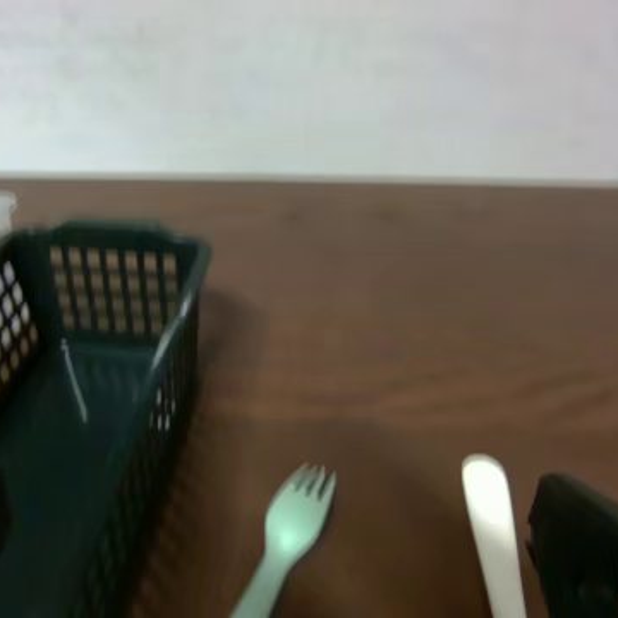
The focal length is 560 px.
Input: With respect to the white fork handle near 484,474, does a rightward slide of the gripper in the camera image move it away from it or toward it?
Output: toward it
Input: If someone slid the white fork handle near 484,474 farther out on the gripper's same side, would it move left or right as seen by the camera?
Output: right
